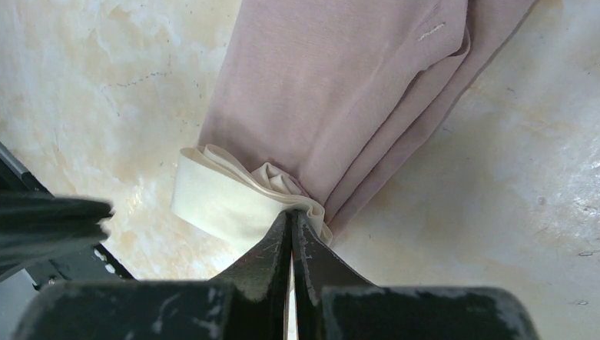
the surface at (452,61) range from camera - 4.2 inches
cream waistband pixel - (223,196)
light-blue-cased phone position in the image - No light-blue-cased phone in this image
